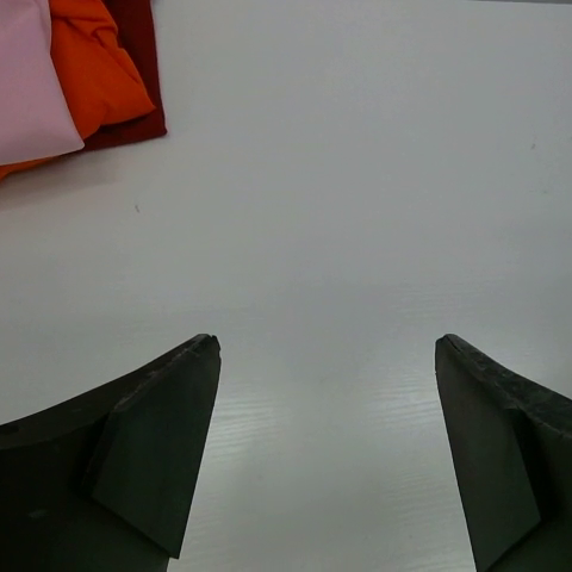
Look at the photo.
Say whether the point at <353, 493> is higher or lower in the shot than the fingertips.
lower
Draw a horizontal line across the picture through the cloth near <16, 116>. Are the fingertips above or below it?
below
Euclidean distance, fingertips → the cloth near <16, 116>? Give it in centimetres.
roughly 31.8 centimetres
